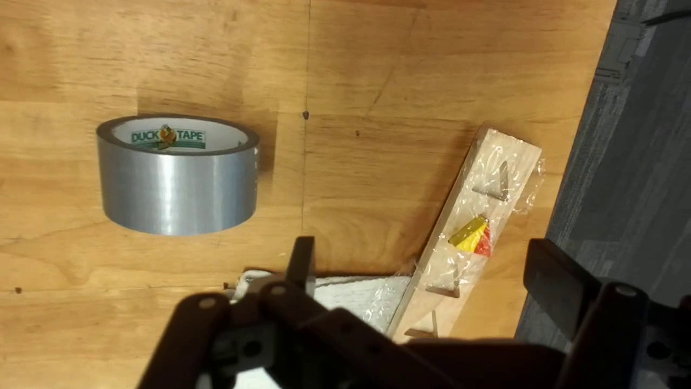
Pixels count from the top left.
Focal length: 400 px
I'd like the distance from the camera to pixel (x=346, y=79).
It's 11.4 in away.
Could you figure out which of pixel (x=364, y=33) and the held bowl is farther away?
I'd need a view that shows the held bowl, and this one doesn't.
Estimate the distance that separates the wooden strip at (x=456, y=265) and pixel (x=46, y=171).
It comes to 12.8 in.
